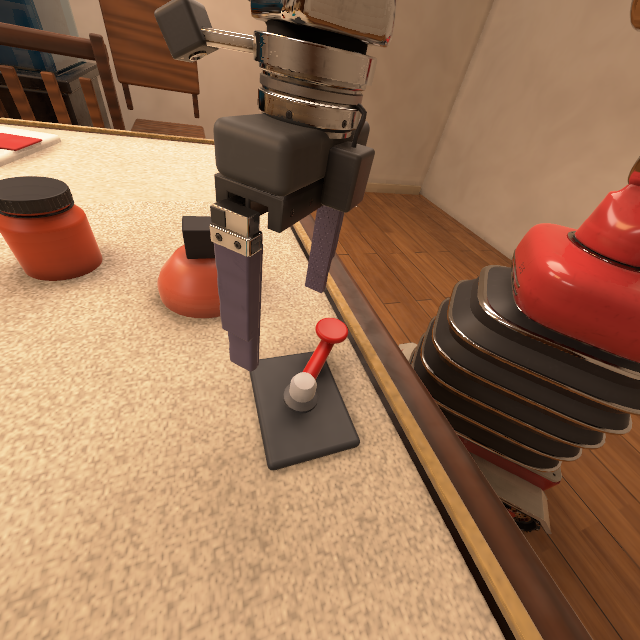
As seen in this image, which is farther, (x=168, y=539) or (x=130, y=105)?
(x=130, y=105)

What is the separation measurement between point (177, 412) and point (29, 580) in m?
0.128

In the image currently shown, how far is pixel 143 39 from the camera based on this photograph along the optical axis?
150.7 cm

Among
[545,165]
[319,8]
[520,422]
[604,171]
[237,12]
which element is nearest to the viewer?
[319,8]

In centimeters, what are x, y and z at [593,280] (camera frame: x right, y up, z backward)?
(49.8, 7.2, -52.6)

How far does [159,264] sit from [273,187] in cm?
35.2

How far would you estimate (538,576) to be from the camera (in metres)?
0.235

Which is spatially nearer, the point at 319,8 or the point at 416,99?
the point at 319,8

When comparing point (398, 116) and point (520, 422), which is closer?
point (520, 422)

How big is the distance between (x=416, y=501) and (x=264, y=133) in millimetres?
294

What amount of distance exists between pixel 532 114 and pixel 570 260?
8.376 feet

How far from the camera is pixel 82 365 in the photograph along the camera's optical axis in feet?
0.957

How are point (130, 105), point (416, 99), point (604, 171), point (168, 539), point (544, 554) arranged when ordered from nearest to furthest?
point (168, 539)
point (544, 554)
point (130, 105)
point (604, 171)
point (416, 99)

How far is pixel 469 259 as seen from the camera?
2415 millimetres

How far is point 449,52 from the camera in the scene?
2613mm

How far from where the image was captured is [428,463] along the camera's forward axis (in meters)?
0.264

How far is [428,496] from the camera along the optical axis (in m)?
0.256

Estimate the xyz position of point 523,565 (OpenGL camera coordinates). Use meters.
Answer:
(0.169, -0.203, -0.239)

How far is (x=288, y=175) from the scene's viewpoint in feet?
0.485

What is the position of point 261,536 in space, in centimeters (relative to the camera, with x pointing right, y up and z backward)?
(-4.4, -16.2, -21.6)

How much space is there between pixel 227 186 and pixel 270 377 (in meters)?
0.201

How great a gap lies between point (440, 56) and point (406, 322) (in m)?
2.643

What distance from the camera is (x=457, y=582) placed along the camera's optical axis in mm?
215
